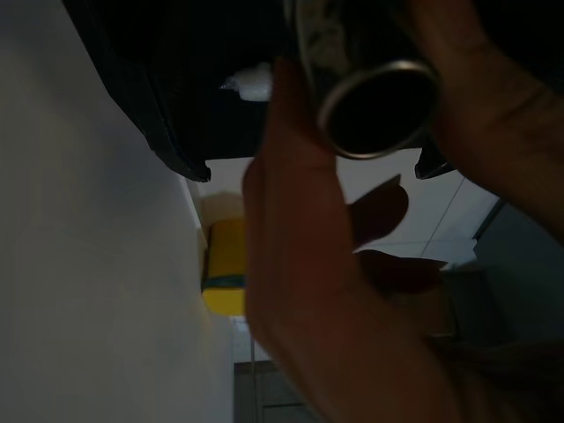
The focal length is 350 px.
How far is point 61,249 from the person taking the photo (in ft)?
1.327

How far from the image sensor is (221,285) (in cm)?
103.0

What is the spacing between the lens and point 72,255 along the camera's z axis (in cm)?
42.6

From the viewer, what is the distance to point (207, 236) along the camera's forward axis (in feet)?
3.772

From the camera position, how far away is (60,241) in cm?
40.3
